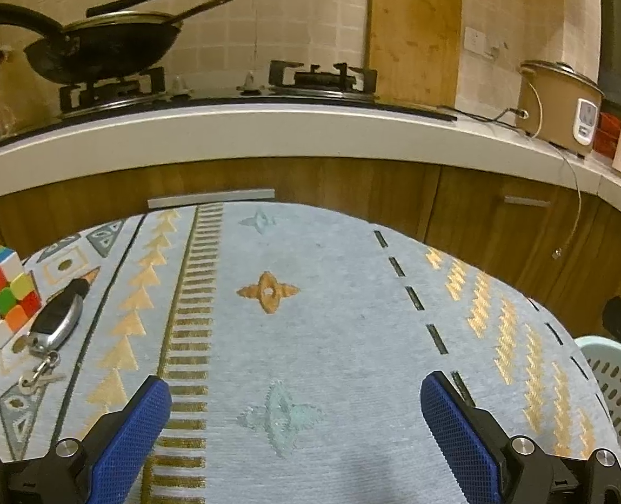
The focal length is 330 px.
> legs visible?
no
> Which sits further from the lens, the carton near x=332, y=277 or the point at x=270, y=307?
I don't see any carton in this image.
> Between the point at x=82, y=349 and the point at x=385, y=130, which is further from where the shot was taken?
The point at x=385, y=130 is further.
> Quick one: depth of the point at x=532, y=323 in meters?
The camera is 0.220 metres from the point at x=532, y=323.
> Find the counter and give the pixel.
x=324, y=130
